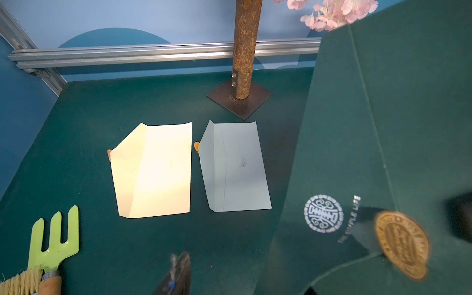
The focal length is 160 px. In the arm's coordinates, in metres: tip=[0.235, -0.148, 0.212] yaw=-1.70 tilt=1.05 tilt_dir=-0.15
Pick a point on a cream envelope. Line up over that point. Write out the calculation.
Cream envelope: at (150, 159)
Spot straight below the gripper: (227, 268)
Error right in the picture ≈ -0.173 m
Error up in the picture ≈ 0.188 m
Picture right, in the arm's axes = (cos(yaw), sin(yaw)) = (cos(-1.70), sin(-1.70)) = (-0.129, -0.992)
Picture up, in the arm's axes = (-sin(yaw), cos(yaw)) = (0.992, -0.129)
Move = error right × picture right + error up × picture up = -0.173 × (-0.129, -0.992) + 0.188 × (0.992, -0.129) = (0.209, 0.147) m
Target = tip + move = (0.235, -0.148) + (0.209, 0.147) = (0.444, -0.001) m
Length of the move = √(0.209² + 0.147²) = 0.256 m
Lined up before the move (within 0.02 m)? 0.256 ≥ 0.02, so no
